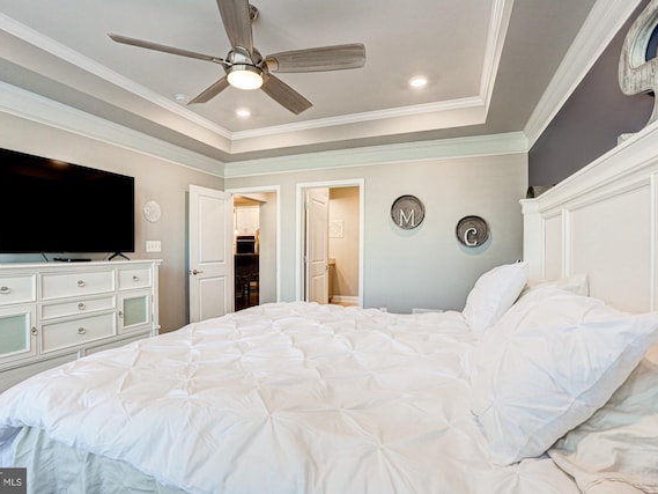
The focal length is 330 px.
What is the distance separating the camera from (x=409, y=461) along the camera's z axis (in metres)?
0.80

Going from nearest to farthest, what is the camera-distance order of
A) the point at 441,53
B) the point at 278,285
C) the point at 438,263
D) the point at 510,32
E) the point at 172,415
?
the point at 172,415
the point at 510,32
the point at 441,53
the point at 438,263
the point at 278,285

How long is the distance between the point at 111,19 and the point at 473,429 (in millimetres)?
2922

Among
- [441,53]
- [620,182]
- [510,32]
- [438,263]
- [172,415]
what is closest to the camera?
[172,415]

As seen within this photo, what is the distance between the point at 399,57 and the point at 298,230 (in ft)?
8.06

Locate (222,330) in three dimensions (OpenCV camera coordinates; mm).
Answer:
(-621, 484, 1878)

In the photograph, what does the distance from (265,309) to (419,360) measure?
4.43 feet

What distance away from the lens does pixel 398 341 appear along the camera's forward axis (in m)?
1.68

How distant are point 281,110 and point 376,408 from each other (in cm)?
319

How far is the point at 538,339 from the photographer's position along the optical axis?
0.89m

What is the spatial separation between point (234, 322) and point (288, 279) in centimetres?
242

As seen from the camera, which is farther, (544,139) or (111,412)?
(544,139)

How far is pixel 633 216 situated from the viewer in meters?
1.23

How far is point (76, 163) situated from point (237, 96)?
1597 millimetres

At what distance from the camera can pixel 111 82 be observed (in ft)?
8.93

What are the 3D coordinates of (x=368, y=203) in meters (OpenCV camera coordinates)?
(0.48, -0.55, 4.09)

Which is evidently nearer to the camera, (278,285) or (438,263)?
(438,263)

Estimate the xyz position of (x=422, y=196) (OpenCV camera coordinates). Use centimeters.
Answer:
(109, -60, 389)

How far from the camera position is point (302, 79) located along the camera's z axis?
9.28ft

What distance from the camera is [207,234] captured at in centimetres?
423

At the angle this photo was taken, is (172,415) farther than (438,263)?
No

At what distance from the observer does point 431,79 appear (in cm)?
288

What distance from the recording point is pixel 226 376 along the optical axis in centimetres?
124
